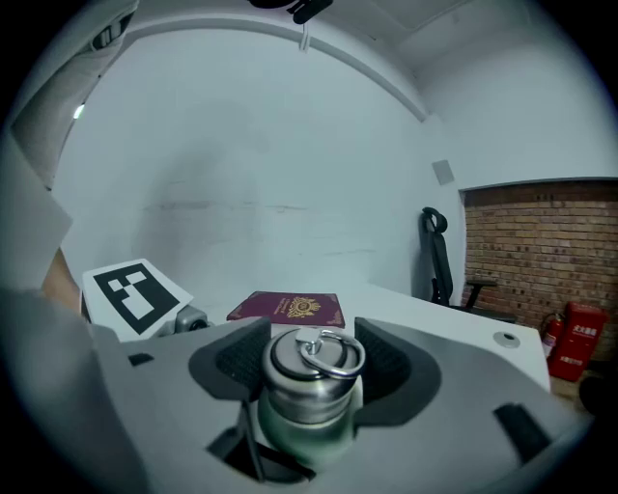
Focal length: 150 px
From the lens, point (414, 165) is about 32.9 inches away.
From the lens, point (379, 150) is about 25.8 inches away.
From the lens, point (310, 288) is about 19.8 inches away.
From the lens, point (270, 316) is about 10.4 inches away.
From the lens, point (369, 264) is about 24.8 inches away.
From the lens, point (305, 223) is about 19.2 inches away.
